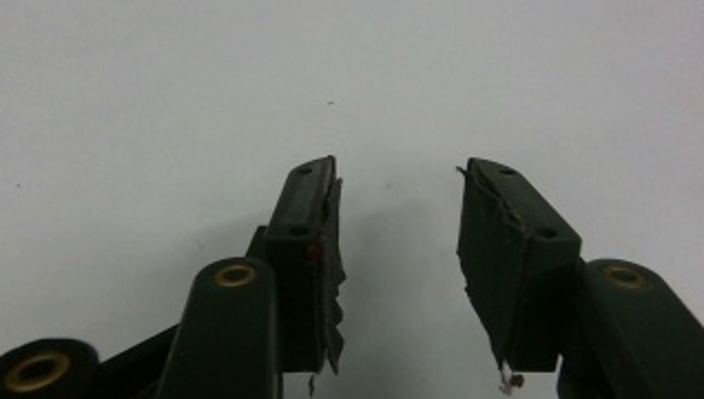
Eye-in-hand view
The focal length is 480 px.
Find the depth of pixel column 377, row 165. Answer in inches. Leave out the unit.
6.3

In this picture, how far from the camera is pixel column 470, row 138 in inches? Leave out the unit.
6.5

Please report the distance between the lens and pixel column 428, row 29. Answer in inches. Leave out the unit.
7.5

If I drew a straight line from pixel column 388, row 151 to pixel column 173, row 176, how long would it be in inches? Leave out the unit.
2.8

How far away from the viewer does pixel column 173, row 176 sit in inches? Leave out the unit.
6.3

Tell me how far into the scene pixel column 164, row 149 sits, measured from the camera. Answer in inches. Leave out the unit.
6.5

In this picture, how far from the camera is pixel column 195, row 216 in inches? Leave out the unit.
6.0

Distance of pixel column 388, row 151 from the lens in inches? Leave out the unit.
6.4

